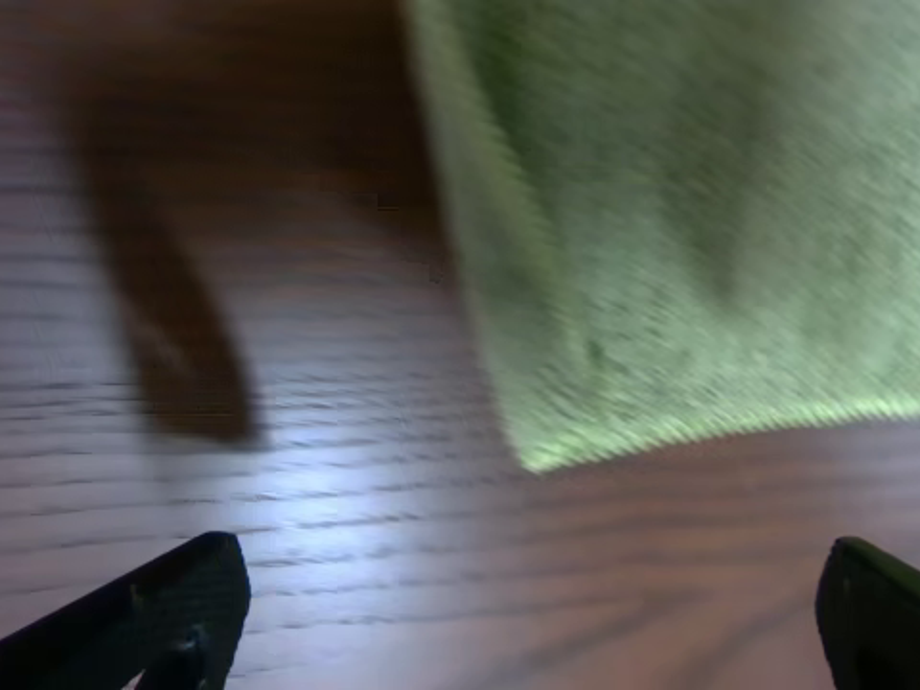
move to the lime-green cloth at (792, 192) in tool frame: 5.5 centimeters to the right; 4.5 centimeters up; 5.6 centimeters forward
